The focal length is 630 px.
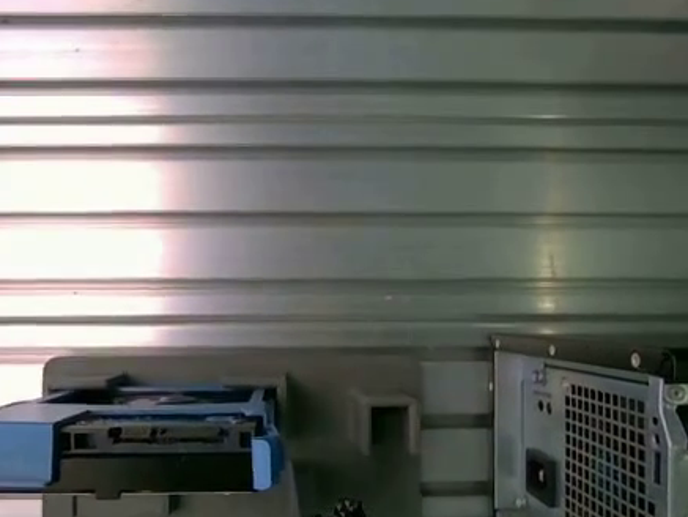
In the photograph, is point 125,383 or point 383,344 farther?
point 383,344

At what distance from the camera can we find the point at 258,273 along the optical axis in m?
0.364

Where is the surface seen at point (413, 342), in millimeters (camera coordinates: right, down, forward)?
(40, 50, 370)

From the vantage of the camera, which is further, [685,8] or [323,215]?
[685,8]

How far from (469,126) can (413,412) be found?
0.571 feet

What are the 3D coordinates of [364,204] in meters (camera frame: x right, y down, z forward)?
(0.012, -0.032, 0.375)

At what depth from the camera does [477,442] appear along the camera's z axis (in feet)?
1.208

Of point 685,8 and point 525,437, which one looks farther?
point 685,8

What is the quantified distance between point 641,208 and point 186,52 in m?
0.288

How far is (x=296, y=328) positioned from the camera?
0.364 meters

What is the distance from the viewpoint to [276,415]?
0.314 m

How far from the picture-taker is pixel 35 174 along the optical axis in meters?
0.356

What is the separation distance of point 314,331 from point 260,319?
3.2 centimetres

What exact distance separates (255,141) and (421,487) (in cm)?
22.6

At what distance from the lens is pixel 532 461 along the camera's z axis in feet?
1.104

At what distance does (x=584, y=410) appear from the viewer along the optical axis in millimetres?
287

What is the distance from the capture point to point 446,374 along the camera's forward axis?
370mm

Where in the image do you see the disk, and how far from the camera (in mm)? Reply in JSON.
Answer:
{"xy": [123, 448], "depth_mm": 201}
